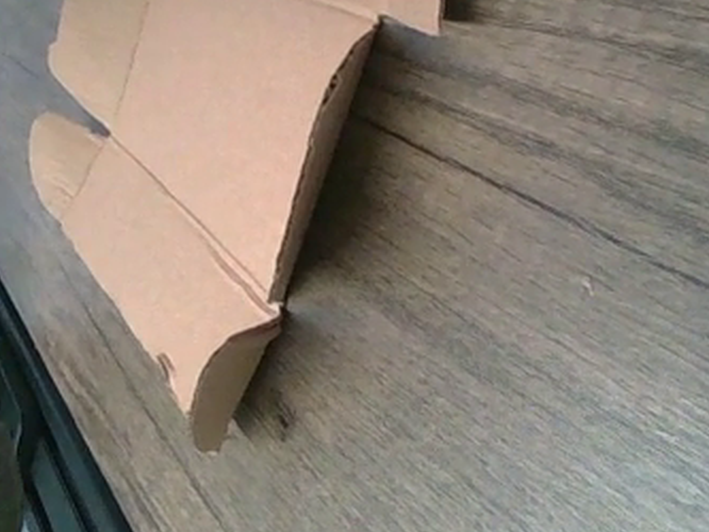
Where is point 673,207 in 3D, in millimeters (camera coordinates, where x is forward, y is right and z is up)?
(154, 60, 11)

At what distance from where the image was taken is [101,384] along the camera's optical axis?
14.30 inches

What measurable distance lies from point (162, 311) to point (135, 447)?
0.200 ft

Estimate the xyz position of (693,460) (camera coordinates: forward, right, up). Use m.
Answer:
(0.148, 0.060, -0.034)

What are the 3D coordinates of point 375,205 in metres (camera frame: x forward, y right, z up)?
(0.225, 0.006, 0.017)

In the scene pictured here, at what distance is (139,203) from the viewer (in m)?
0.346

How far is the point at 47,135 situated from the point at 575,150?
301 millimetres

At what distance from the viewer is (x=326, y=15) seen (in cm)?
25.1

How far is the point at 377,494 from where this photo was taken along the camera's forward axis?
21.5 centimetres

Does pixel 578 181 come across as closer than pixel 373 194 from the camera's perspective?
Yes

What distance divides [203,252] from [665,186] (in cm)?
18.2

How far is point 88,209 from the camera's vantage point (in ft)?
1.228

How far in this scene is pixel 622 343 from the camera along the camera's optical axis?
161 millimetres

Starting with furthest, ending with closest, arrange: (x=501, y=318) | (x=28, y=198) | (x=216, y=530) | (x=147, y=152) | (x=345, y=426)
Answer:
(x=28, y=198) → (x=147, y=152) → (x=216, y=530) → (x=345, y=426) → (x=501, y=318)

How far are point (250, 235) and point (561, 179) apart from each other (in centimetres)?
12.6

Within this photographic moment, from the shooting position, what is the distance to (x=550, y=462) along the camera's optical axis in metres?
0.173

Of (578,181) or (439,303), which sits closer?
(578,181)

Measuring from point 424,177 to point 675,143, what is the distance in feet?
0.232

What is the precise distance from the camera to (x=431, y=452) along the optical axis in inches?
7.92

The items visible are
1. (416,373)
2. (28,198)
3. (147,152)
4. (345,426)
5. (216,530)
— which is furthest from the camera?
(28,198)

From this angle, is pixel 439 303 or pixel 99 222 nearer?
pixel 439 303

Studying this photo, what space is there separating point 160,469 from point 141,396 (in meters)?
0.032

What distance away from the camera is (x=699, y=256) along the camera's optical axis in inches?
5.88
